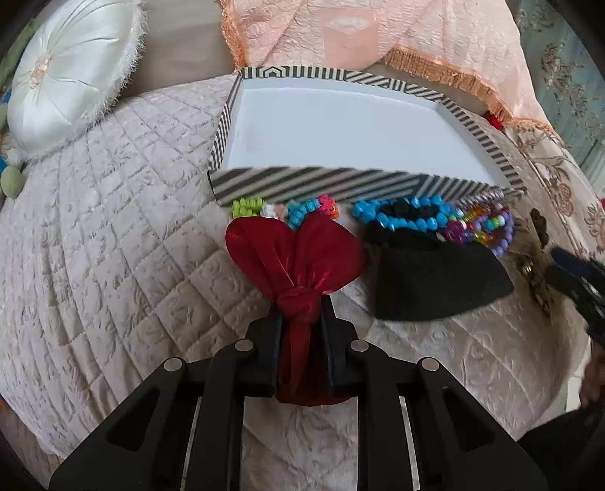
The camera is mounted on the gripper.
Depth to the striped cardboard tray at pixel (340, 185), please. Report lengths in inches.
About 5.9 inches.
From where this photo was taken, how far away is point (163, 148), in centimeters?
About 20.3 centimeters.
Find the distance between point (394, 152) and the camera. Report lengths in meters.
About 0.210 meters.
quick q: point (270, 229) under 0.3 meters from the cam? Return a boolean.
True
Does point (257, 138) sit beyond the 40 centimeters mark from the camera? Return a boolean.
False
